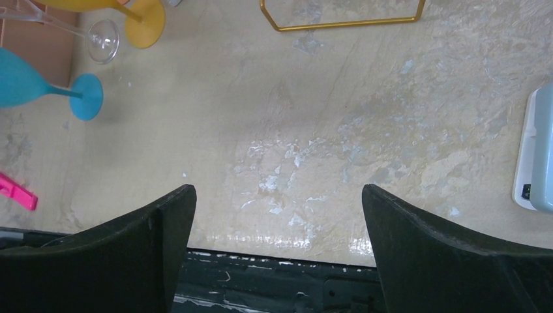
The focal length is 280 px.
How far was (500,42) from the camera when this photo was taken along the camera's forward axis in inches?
10.11

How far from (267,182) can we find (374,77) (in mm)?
166

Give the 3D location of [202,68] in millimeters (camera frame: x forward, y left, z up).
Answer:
(370, 104, 121)

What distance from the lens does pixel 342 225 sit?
30.8 centimetres

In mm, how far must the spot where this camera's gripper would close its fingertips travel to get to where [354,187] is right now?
173

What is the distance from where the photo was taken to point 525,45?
0.250m

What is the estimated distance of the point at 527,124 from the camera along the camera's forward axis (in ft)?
0.800

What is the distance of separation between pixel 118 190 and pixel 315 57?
0.344 meters

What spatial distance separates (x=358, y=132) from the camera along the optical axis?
0.301m

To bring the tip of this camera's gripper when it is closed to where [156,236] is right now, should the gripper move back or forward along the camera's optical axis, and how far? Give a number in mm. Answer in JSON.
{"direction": "back", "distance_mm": 48}

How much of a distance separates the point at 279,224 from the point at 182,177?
0.150 m

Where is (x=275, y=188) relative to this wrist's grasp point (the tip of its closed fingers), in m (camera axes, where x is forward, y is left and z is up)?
(0.185, 0.006, -0.017)

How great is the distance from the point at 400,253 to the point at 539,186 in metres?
0.191

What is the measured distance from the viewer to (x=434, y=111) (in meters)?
0.276

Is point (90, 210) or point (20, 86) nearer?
point (20, 86)

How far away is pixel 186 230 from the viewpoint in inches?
5.31

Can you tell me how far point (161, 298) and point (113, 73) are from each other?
42.6cm

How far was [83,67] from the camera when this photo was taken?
450mm

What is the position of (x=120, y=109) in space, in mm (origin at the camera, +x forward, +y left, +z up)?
(422, 243, 77)

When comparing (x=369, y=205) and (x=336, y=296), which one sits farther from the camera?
(x=336, y=296)

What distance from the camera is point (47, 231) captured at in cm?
48.3

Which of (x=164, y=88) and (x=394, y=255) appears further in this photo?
(x=164, y=88)

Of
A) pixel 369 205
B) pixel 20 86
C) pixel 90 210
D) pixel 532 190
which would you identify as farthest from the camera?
pixel 90 210

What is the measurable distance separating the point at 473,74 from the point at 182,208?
0.283 metres

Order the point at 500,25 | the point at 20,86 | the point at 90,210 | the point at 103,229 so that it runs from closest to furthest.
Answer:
1. the point at 103,229
2. the point at 500,25
3. the point at 20,86
4. the point at 90,210

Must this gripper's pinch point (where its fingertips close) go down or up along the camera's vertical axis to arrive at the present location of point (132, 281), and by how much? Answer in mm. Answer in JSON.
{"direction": "down", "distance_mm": 22}

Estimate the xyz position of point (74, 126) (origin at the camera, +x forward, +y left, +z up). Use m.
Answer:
(0.458, 0.339, 0.056)
